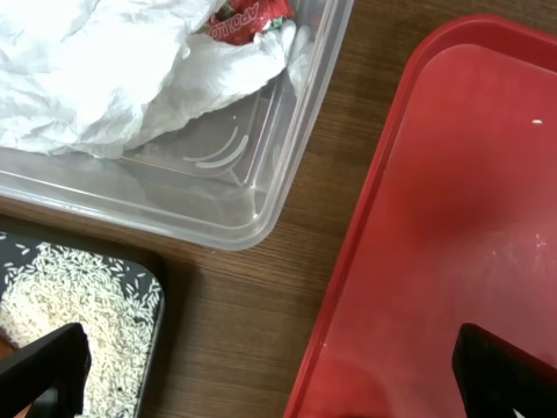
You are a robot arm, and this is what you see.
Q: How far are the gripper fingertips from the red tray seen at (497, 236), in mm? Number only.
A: 239
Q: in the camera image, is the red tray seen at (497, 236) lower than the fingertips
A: no
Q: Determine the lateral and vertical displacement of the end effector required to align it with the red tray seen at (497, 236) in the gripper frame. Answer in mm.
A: right 161, down 64
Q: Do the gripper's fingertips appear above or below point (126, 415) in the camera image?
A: above
